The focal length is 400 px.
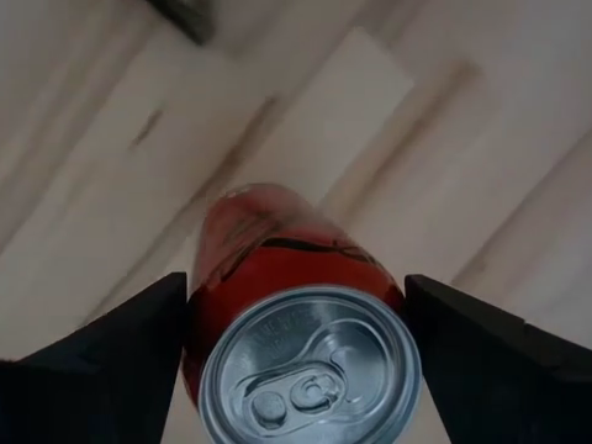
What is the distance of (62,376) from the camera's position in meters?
0.047

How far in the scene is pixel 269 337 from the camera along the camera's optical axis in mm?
83

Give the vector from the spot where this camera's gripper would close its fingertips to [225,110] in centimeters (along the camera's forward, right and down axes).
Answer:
(7.3, -3.5, -7.2)

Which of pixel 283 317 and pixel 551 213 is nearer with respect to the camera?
pixel 283 317

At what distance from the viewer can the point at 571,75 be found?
21.1 cm

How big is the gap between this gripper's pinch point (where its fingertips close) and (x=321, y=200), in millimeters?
99

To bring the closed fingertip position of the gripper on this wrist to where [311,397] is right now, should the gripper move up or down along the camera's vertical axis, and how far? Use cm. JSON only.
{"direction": "down", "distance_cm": 1.8}

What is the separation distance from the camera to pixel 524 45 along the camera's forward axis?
7.97 inches

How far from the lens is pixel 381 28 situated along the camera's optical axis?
0.187 meters

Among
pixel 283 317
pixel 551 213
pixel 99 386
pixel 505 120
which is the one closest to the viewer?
pixel 99 386

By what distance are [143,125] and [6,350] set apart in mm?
136

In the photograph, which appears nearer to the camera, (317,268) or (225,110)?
(317,268)

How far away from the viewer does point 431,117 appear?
0.666 feet

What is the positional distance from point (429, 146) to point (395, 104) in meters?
0.029

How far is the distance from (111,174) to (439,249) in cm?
17.4

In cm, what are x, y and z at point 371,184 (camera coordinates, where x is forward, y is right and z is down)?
(20.6, 3.8, -1.9)

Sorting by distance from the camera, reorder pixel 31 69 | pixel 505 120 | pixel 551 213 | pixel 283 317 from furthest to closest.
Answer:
pixel 551 213, pixel 505 120, pixel 31 69, pixel 283 317

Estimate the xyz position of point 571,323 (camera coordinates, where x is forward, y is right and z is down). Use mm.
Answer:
(256, 170, 63)

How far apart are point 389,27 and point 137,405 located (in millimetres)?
185

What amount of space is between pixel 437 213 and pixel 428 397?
118 millimetres

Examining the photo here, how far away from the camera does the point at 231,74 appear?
17.9 cm

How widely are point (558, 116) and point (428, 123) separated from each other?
0.071 m

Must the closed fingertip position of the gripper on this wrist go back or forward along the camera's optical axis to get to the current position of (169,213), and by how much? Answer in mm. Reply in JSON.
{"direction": "forward", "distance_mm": 80}

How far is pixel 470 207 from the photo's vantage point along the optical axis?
0.221 m

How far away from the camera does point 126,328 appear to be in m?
0.068

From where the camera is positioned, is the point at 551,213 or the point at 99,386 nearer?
the point at 99,386

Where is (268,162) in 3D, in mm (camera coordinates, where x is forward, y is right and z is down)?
(193, -14, -29)
